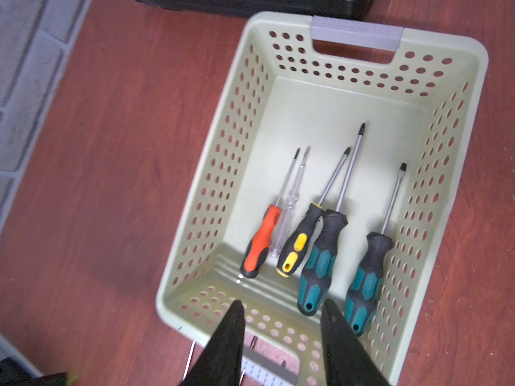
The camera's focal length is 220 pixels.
<question>Which of the two, the pale green perforated bin at (300, 98) or the teal-handled screwdriver at (315, 282), is farther from the gripper's fingertips right now?</question>
<answer>pale green perforated bin</answer>
<question>The gripper should back off from the long screwdriver at (257, 250); which way should it move sideways?</question>
<answer>right</answer>
<question>Which is it in the photo: is the pale green perforated bin at (300, 98) up or down from the long screwdriver at (257, 250)?</question>
<answer>up</answer>
